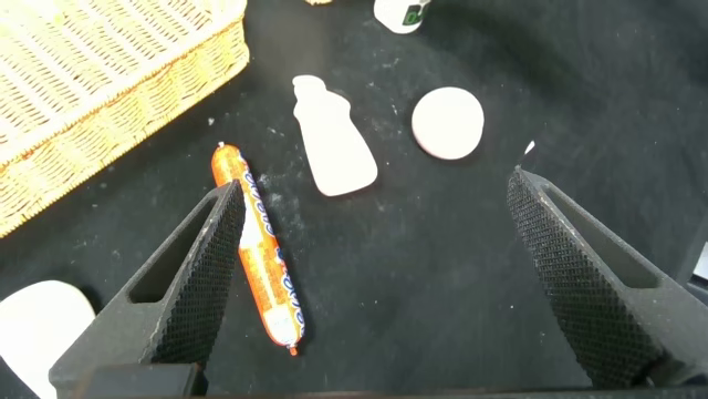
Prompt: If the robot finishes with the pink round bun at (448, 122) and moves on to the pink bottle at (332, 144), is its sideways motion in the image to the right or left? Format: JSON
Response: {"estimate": "left"}

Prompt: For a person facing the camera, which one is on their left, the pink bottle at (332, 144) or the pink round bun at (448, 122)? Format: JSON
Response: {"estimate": "the pink round bun"}

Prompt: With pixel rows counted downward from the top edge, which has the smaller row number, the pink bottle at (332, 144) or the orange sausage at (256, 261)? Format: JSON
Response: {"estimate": "the pink bottle"}

